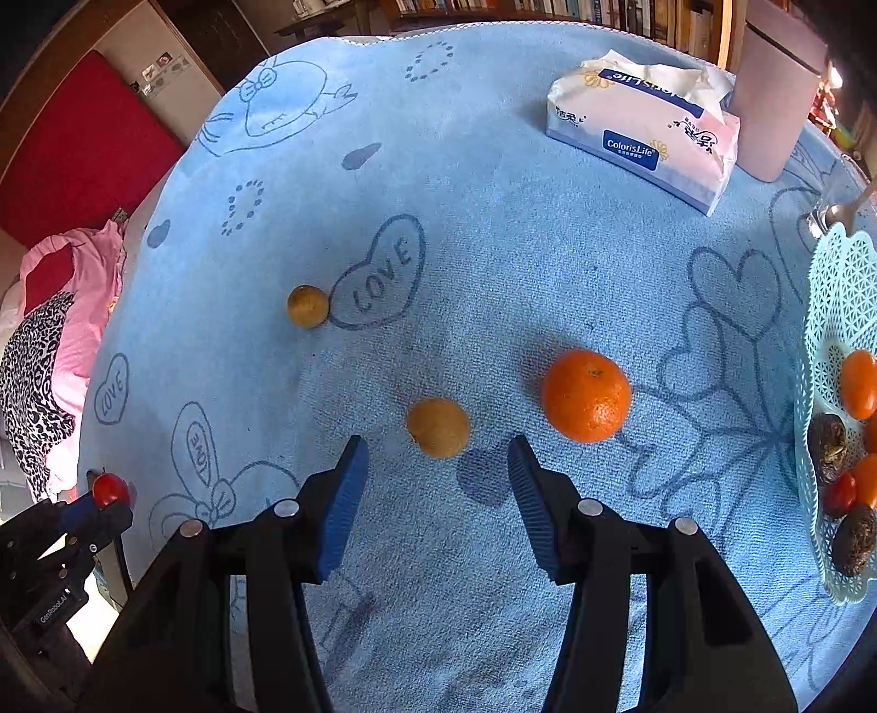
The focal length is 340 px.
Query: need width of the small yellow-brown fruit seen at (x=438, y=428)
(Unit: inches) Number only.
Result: 1
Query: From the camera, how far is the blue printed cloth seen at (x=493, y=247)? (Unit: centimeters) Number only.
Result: 18
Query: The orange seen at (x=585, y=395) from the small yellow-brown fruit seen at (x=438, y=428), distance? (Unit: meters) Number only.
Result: 0.06
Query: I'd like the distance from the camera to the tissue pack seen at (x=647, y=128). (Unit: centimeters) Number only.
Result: 13
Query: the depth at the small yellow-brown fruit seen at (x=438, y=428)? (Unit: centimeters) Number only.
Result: 14
